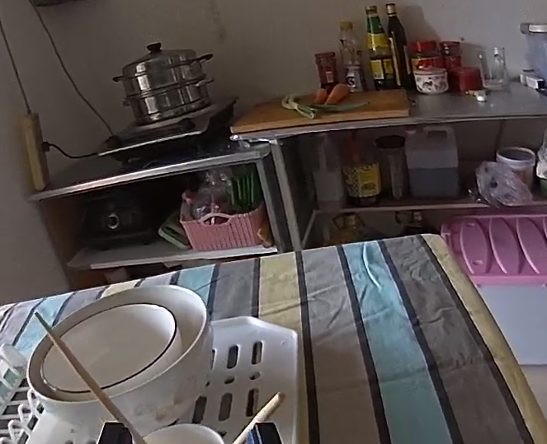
nearer to lens (the surface at (240, 122) / the surface at (62, 253)) ... The surface at (240, 122)
measured depth of the surface at (200, 222) ... 4.4 feet
the surface at (173, 135) or the surface at (79, 37) farther away ... The surface at (79, 37)
measured depth of the surface at (119, 395) ... 1.0 feet
Distance (the surface at (62, 253), the surface at (119, 395)) ... 4.4 feet
camera range to the surface at (59, 222) ... 4.9 feet
d(the surface at (200, 222), the surface at (240, 122)) ... 0.9 feet
Euclidean the surface at (59, 222)–the surface at (79, 37) ... 2.2 feet
